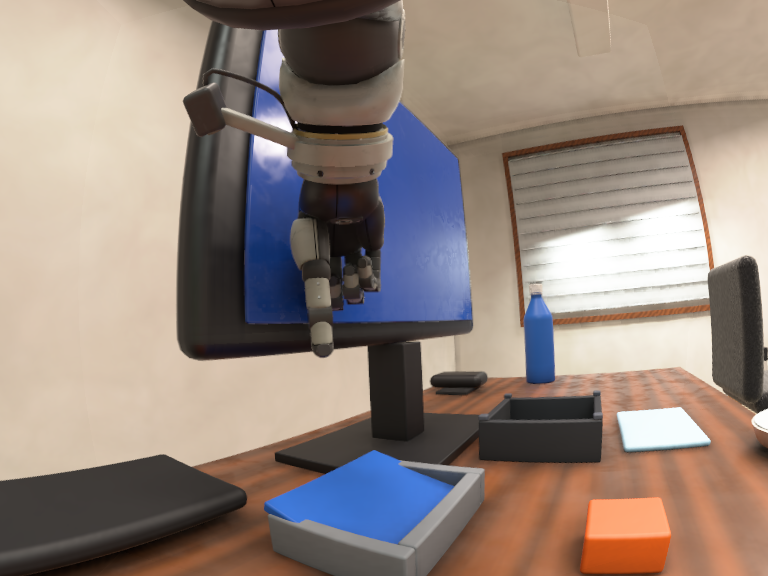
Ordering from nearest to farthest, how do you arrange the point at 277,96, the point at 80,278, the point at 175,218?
the point at 277,96, the point at 80,278, the point at 175,218

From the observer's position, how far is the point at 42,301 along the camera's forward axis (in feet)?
2.713

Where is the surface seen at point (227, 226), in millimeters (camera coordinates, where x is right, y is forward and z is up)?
(-109, 254, 43)

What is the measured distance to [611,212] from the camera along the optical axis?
9.489 feet

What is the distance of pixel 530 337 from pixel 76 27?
5.771ft

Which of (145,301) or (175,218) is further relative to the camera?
(175,218)

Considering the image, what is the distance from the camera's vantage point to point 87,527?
15.7 centimetres

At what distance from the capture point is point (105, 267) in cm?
102.6

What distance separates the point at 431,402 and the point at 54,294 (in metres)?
1.096

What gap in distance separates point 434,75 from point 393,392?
2.737 m

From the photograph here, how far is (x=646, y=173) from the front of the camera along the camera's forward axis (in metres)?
2.730

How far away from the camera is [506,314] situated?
11.066 feet

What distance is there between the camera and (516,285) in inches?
131.63

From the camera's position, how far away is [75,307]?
92.3cm

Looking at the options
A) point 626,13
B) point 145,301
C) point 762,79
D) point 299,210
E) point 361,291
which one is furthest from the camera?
point 762,79

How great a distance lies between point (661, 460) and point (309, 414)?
1.715 m

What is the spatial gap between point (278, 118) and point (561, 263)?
3239mm

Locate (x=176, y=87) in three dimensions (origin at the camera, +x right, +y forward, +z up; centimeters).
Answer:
(-83.5, 126.7, 80.6)

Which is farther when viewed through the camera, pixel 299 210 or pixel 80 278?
pixel 80 278

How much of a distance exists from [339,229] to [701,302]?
346.9 cm

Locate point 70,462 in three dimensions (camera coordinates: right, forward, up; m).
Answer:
(-0.946, 0.821, -0.527)

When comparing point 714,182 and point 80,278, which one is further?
point 714,182

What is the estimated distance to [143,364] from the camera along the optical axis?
1.115m
